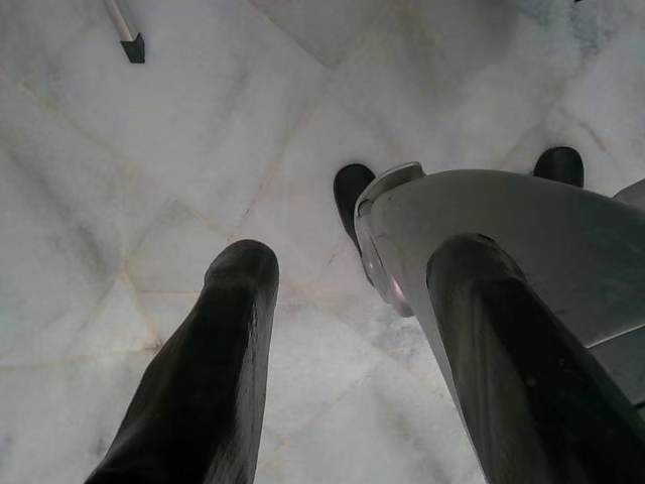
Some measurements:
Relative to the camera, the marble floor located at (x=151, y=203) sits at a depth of 591 mm.
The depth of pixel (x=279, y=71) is 558 mm.
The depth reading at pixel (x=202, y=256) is 602 mm.
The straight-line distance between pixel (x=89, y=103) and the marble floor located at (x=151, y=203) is 162 mm.
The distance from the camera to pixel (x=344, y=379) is 630 mm.
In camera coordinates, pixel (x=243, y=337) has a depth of 64 mm.
